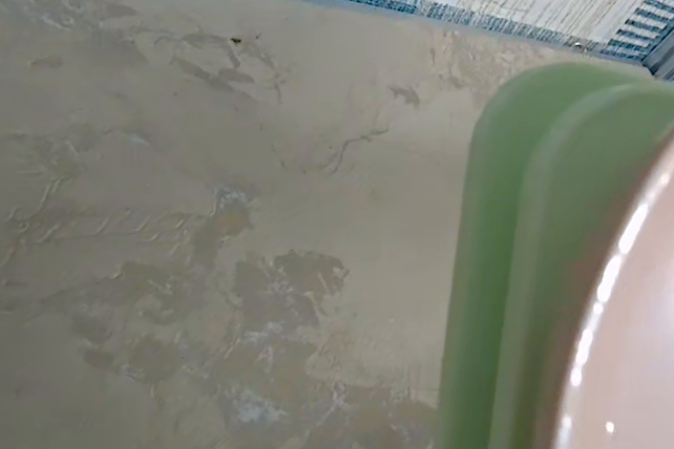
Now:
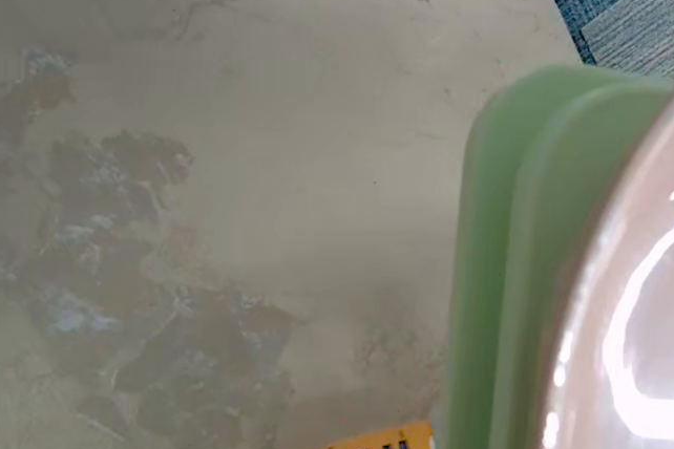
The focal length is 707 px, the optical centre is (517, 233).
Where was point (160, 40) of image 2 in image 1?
[320, 173]
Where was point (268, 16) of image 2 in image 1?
[408, 145]
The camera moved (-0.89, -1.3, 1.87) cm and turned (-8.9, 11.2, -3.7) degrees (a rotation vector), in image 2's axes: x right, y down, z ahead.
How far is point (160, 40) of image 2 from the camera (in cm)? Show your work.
In image 1: (320, 173)
Lens distortion: small, but non-square pixels can throw off triangulation
Estimated depth ≈ 33.3 cm
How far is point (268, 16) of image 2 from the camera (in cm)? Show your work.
In image 1: (408, 145)
Lens distortion: small, but non-square pixels can throw off triangulation
Estimated depth ≈ 39.4 cm
